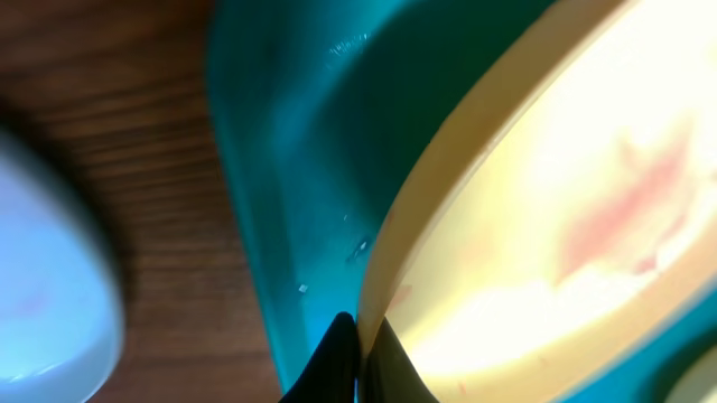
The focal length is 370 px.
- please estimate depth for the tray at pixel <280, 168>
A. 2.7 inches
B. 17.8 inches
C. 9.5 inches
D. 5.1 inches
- D. 5.1 inches
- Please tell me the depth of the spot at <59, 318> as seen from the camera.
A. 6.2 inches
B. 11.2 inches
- A. 6.2 inches
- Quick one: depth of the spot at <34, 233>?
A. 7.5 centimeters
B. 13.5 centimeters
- B. 13.5 centimeters
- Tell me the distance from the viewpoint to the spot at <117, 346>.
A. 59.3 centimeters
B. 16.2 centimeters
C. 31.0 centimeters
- B. 16.2 centimeters
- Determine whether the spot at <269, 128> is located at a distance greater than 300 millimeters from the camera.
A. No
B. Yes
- A. No
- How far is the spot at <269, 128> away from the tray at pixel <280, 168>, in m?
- 0.016 meters
